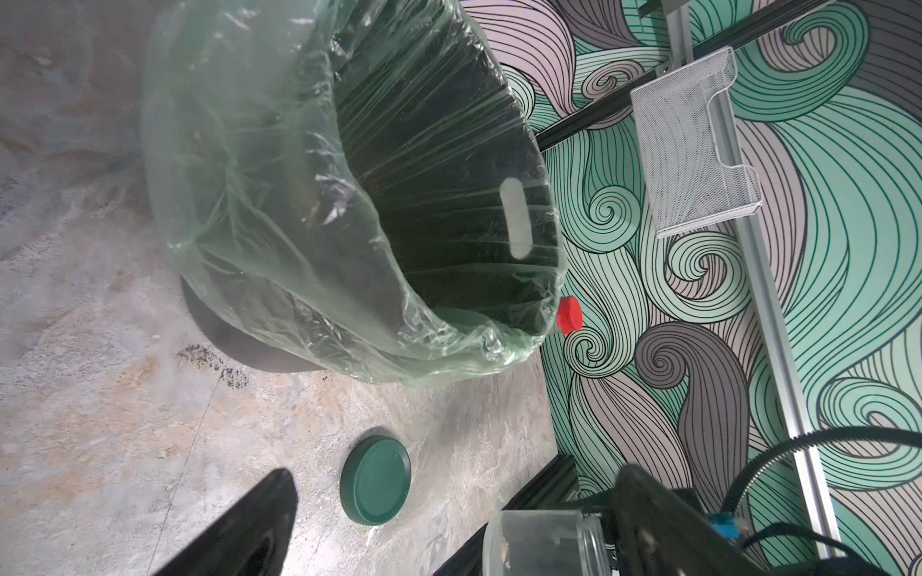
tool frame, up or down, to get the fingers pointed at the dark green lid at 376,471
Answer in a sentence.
For pointing at the dark green lid at 376,471, the required vertical shift in the gripper's own frame is down.
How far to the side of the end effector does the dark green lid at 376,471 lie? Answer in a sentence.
The left-right offset of the dark green lid at 376,471 with respect to the end effector is 86mm to the left.
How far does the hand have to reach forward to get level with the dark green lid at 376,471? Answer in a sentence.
The approach depth from the fingertips to the dark green lid at 376,471 is about 171mm.
